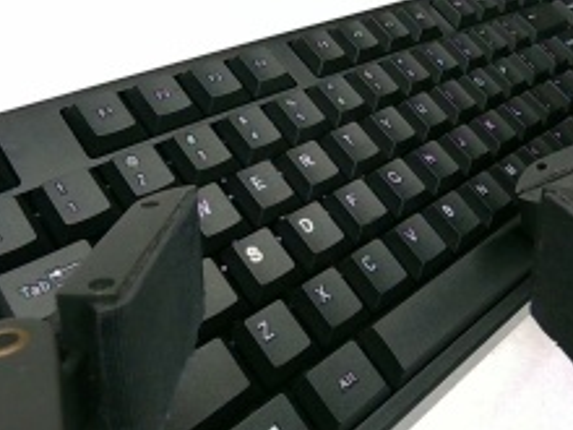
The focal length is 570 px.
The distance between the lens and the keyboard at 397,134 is 19cm.
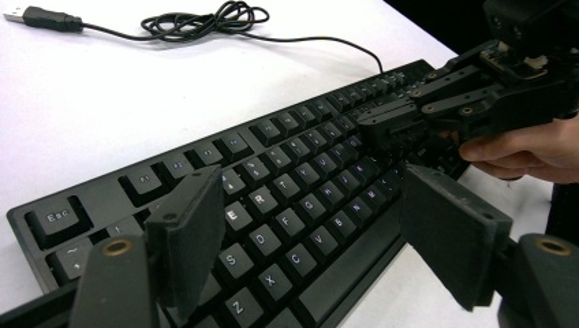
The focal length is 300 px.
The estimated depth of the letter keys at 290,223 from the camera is 16cm.
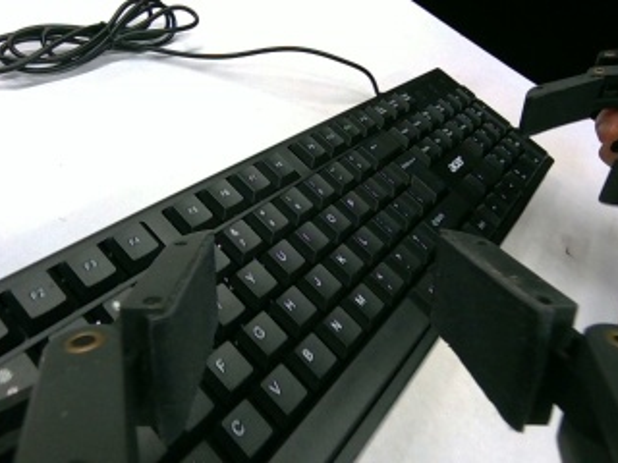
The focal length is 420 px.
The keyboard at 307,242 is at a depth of 19cm.
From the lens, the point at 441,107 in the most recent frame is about 33cm away.
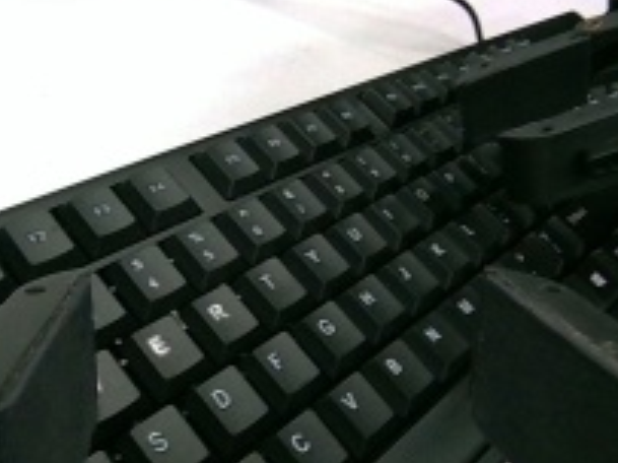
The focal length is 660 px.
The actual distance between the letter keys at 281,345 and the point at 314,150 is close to 8cm.
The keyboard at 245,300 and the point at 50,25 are 15cm apart.
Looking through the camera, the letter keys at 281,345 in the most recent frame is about 16cm away.
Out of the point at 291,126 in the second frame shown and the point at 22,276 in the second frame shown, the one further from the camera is the point at 291,126 in the second frame shown.
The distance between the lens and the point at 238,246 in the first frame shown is 15cm.
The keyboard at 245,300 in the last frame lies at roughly 17cm from the camera.
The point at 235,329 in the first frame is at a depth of 14cm.
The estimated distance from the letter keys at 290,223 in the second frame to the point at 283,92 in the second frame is 15cm.
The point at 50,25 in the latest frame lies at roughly 25cm from the camera.
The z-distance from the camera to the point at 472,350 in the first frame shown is 16cm.
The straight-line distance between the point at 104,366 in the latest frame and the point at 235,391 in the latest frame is 3cm.
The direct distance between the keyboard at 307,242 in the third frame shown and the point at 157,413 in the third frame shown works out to 13cm.
